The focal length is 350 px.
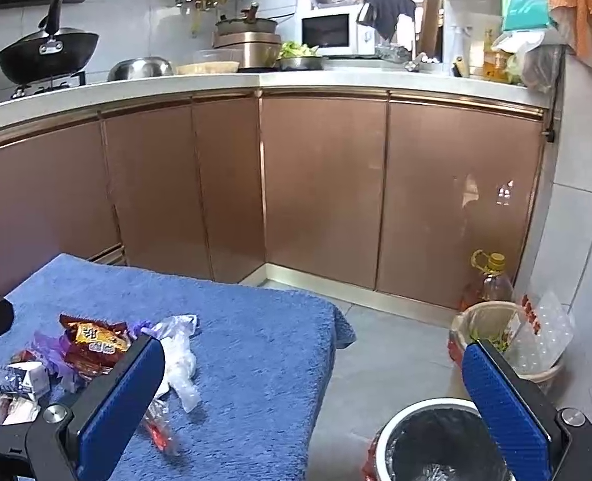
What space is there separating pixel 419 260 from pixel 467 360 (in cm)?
101.4

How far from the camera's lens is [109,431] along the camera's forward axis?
0.07 metres

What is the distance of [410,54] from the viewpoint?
1231 mm

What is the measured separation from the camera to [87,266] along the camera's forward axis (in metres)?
0.59

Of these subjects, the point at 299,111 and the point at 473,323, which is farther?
the point at 299,111

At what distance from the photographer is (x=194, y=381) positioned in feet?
1.17

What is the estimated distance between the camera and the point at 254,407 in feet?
1.07

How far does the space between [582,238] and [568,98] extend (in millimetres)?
325

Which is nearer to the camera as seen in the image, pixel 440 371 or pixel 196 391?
pixel 196 391

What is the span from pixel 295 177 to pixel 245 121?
0.834 feet

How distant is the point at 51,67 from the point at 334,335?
3.071 feet

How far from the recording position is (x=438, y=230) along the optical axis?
0.99 metres

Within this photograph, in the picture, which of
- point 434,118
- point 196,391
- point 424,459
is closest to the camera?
point 196,391

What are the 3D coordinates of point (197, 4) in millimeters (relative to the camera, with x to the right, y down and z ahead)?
(-485, -1120, 1350)

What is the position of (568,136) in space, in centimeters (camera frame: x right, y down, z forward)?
(58.6, -22.5, 56.4)

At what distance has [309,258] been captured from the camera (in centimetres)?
127.8

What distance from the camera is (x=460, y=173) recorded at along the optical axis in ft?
2.94

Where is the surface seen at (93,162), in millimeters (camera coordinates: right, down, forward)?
(-449, -170, 671)

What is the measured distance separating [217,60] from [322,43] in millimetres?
565

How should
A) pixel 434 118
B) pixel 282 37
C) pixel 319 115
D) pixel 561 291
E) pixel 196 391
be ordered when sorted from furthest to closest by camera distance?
1. pixel 282 37
2. pixel 319 115
3. pixel 434 118
4. pixel 561 291
5. pixel 196 391

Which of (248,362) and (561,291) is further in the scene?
(561,291)

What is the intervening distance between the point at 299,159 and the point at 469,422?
91.5 cm

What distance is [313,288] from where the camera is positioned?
1320 mm
